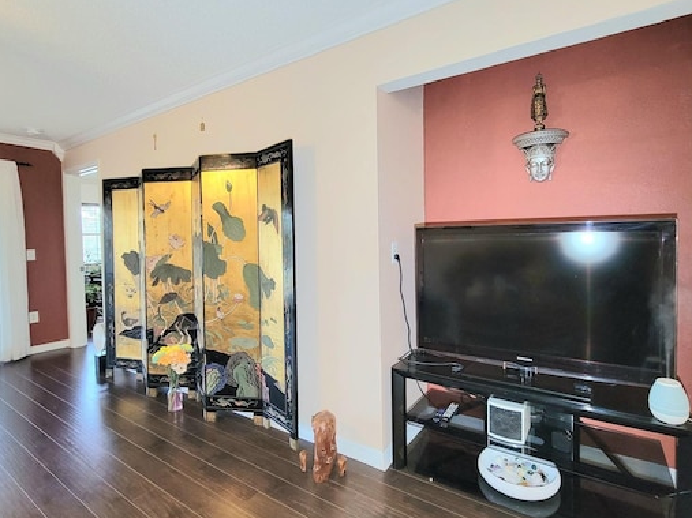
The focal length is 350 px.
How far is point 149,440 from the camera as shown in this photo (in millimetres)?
2520

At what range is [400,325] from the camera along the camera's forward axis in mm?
2261

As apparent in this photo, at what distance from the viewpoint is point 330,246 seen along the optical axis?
2.24 metres

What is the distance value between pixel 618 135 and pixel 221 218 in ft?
8.31

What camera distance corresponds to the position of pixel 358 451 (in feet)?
7.23

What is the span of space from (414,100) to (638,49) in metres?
1.20

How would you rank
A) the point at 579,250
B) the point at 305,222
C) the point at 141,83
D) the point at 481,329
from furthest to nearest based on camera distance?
the point at 141,83 > the point at 305,222 > the point at 481,329 > the point at 579,250

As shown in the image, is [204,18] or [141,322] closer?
[204,18]

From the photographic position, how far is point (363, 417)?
7.11 feet

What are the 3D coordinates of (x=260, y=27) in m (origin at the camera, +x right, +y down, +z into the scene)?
(-0.50, -1.36, 2.07)

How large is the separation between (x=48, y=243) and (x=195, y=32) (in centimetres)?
398

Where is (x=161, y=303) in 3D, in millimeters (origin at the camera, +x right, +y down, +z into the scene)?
(-1617, 384, 3256)

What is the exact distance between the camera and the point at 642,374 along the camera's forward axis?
1.57m

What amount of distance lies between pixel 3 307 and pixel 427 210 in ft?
15.6

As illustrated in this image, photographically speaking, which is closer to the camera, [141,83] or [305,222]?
[305,222]

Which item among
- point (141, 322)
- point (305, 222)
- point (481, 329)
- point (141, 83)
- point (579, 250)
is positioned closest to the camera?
point (579, 250)

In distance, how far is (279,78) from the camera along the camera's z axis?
7.94 ft

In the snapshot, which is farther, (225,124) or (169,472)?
(225,124)

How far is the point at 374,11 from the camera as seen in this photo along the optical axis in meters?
1.87

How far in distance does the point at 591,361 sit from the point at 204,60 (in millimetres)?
3001

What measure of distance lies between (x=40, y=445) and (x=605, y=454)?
3.46m

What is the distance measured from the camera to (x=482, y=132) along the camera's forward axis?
2180 millimetres

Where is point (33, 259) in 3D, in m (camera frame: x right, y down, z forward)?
(-3.79, -0.01, 4.56)
